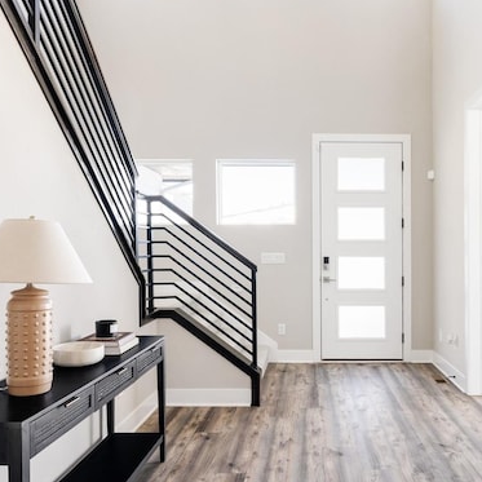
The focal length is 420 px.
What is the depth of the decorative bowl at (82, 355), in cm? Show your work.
Opposite edges: (52, 354), (105, 354)
Actual size ≈ 23.8 cm
Apparent size = 105 - 52 = 53 px
Depth = focal length * actual size / apparent size = 420 * 23.8 / 53 = 188.6 cm
